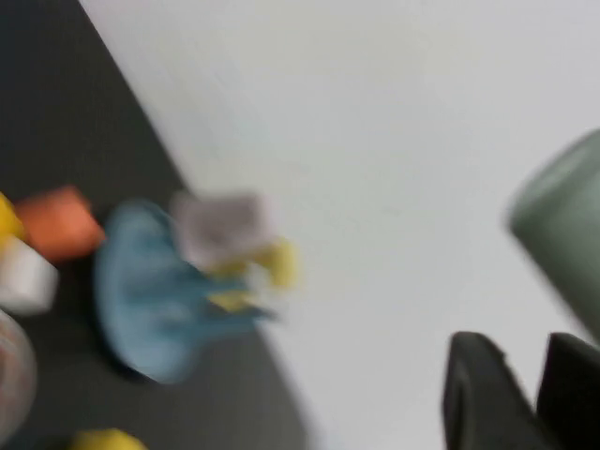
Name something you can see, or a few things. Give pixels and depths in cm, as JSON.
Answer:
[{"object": "cup stand", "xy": [145, 299], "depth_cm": 53.5}, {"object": "yellow cup", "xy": [271, 268], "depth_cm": 55.6}, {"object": "pinkish cup", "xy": [220, 231], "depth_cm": 53.9}]

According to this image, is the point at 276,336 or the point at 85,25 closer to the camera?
the point at 85,25

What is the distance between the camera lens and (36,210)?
0.432m

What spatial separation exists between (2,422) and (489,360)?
0.350 metres

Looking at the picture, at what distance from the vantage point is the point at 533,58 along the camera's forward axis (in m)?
0.589

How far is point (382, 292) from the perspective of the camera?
0.789 m

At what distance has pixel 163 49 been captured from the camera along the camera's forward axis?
24.65 inches

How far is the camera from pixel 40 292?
398 mm

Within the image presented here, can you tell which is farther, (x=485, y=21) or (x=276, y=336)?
(x=276, y=336)

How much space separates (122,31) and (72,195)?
0.227m

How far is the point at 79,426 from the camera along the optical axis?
429 millimetres

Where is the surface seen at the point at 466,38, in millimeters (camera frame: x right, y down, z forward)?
(167, -195, 585)

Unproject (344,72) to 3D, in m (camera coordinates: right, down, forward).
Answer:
(0.046, -0.170, 0.617)

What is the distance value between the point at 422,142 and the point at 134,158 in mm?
319

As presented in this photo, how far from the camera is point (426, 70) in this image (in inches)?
23.91

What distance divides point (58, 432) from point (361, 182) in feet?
1.396

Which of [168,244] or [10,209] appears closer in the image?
[10,209]

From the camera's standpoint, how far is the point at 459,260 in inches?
29.32
